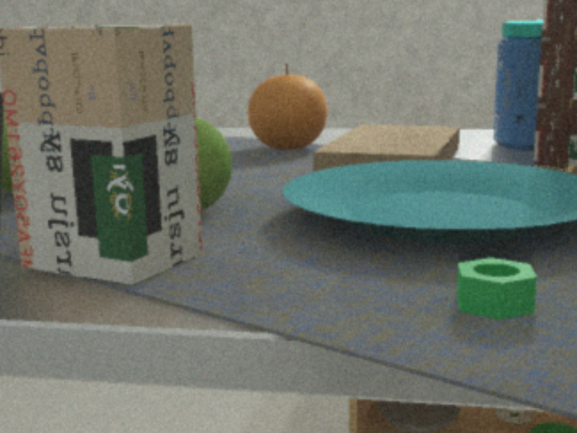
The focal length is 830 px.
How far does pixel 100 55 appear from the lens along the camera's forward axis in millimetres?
388

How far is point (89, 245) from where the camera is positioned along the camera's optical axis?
418mm

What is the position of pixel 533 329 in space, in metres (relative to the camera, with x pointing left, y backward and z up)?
(-0.103, -0.346, -0.047)

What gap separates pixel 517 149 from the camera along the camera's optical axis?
79.8 centimetres

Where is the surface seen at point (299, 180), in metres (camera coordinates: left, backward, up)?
(-0.007, -0.569, 0.025)

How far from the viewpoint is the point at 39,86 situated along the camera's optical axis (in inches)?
16.12

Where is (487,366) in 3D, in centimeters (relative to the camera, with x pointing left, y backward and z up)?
(-7.5, -31.0, -5.7)

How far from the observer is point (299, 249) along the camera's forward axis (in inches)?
18.50

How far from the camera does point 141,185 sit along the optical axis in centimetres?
40.8

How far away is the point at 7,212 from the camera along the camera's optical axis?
0.57m

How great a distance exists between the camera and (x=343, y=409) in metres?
2.31

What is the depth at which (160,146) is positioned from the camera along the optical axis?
42.0cm
